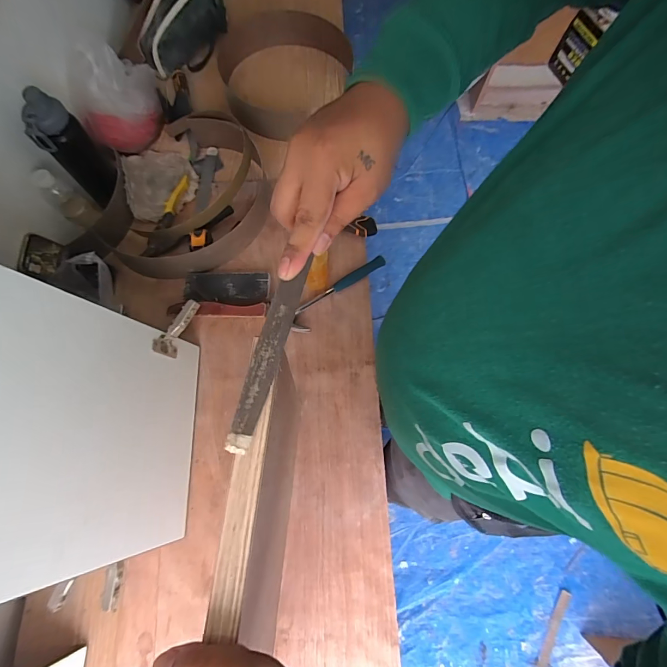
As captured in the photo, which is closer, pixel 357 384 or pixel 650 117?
pixel 650 117

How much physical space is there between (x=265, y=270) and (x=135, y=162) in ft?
1.38

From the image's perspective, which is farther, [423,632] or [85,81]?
[423,632]

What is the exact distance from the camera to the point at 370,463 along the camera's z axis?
0.68 meters

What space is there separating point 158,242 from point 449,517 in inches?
30.27

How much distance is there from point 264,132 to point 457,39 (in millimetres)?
717

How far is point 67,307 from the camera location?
0.48 m

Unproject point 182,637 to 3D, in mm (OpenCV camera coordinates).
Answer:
(-242, 489, 590)

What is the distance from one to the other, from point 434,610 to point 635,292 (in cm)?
131.9

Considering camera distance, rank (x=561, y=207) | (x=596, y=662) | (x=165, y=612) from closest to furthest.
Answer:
(x=561, y=207) < (x=165, y=612) < (x=596, y=662)

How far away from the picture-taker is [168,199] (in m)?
0.82

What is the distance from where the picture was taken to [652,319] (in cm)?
16.3

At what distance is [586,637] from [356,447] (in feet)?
3.59

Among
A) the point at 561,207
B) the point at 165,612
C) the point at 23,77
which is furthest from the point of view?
the point at 23,77

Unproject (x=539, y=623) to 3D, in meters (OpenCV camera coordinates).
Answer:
(0.640, 0.898, 1.140)

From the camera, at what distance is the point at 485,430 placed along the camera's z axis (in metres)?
0.25

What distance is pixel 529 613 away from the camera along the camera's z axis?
1.15 m

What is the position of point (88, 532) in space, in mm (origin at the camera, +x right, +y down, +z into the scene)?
(-319, 260, 479)

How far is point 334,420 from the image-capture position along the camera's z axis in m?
0.70

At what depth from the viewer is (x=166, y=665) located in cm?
20.3

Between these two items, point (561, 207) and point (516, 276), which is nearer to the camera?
point (561, 207)

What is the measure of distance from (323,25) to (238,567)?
1.15m

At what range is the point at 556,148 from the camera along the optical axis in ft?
0.70
